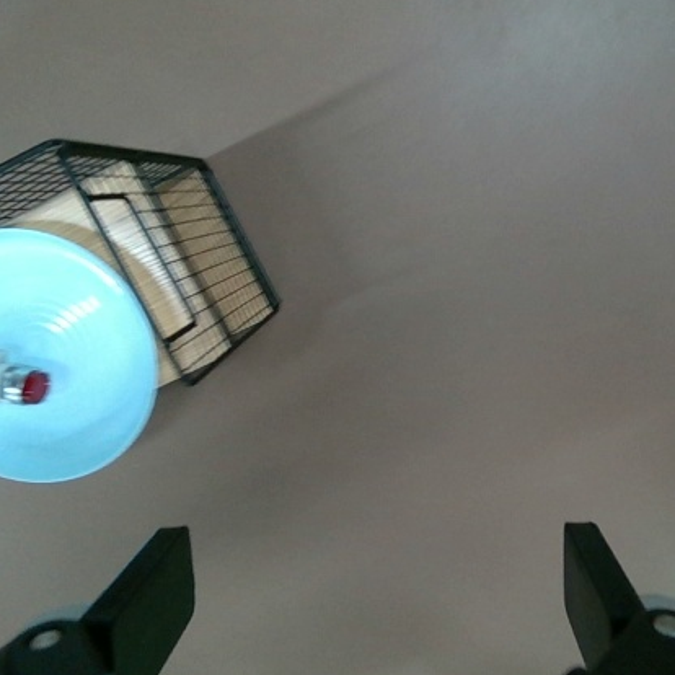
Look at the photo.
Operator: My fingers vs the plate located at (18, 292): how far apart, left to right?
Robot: 0.266 m left, roughly.
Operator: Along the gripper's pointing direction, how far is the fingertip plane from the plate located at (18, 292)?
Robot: That'd be 0.280 m.
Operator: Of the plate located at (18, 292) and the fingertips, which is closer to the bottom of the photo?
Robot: The fingertips are nearer the bottom of the photo than the plate located at (18, 292).
